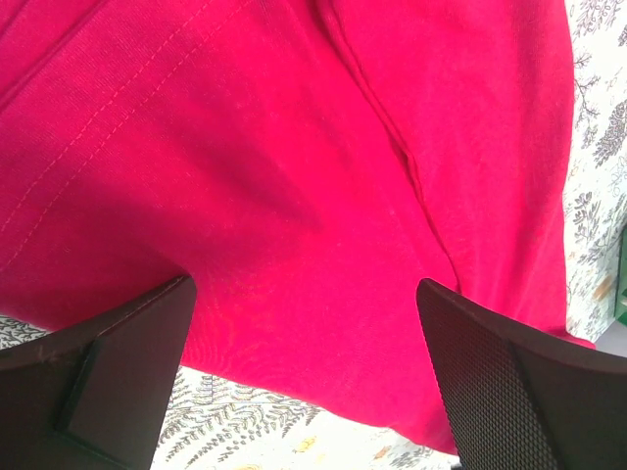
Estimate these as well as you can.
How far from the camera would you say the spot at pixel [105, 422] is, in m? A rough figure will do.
Approximately 0.09 m.
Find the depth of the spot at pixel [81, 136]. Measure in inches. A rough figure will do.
It's about 4 in away.
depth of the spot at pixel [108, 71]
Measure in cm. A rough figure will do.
Maybe 10 cm.
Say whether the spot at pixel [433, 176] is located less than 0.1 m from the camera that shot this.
No
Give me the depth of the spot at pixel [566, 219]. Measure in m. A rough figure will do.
Maybe 0.33 m.
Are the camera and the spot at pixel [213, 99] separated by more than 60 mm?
Yes
